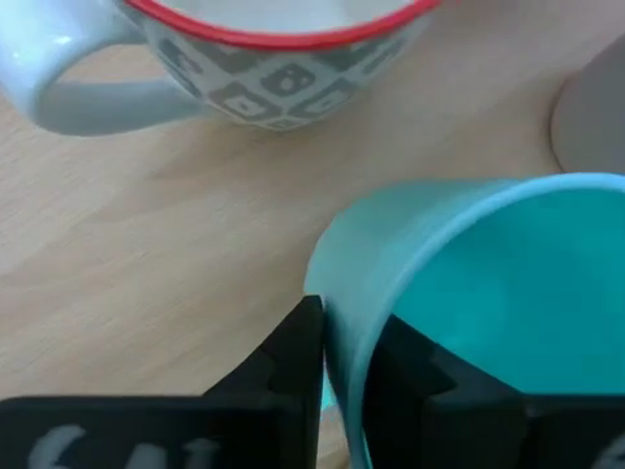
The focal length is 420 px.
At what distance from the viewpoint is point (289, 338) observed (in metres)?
0.078

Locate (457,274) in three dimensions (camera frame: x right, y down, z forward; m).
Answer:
(0.052, 0.014, 0.154)

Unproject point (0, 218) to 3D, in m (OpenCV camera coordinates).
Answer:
(-0.123, -0.006, 0.159)

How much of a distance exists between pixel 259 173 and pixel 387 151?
0.053m

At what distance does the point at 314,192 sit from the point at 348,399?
0.105 metres

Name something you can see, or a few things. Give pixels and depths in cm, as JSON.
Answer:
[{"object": "white mug", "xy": [251, 59], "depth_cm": 7.0}]

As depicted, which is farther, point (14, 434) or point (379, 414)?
point (379, 414)

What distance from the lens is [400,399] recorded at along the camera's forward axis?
0.220 feet

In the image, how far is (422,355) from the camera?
0.236 feet

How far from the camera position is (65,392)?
16.3 cm

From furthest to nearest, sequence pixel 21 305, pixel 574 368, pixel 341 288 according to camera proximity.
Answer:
1. pixel 21 305
2. pixel 574 368
3. pixel 341 288

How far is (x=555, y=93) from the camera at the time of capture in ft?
0.595

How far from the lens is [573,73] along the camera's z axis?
7.18 inches

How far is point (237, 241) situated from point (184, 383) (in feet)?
0.203

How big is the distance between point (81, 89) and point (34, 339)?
0.386 ft

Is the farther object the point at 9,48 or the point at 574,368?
the point at 574,368

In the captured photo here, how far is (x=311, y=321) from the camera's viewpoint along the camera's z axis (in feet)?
0.285

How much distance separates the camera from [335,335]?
94 millimetres
